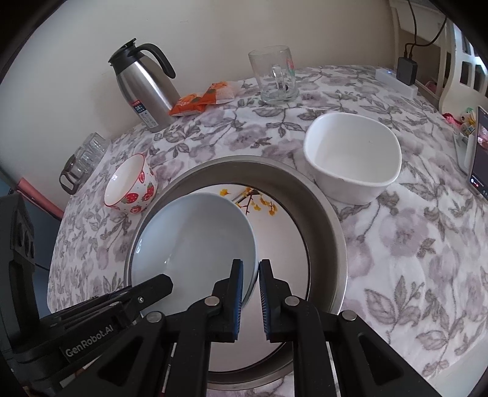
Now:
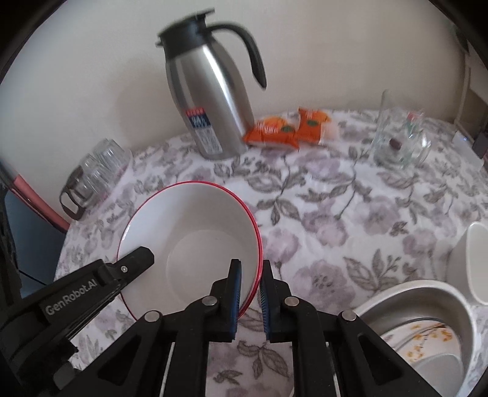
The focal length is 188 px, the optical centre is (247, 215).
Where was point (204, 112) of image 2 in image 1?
[140, 102]
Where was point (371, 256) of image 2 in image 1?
hidden
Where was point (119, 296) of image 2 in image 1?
[92, 227]
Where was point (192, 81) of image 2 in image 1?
[131, 85]
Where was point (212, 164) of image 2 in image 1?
[154, 135]
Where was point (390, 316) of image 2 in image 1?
[202, 184]
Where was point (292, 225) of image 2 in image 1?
[183, 156]
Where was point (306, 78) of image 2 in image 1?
[221, 60]
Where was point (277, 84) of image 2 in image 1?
[201, 70]
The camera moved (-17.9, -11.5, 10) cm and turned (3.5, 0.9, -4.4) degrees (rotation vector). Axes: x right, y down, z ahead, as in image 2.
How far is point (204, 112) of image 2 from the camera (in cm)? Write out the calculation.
Same point in image 1: (140, 102)
Lens distortion: too large to triangulate
Estimated depth ≈ 25.8 cm
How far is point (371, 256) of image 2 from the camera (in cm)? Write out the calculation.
Same point in image 1: hidden, so can't triangulate
Estimated depth ≈ 18.8 cm
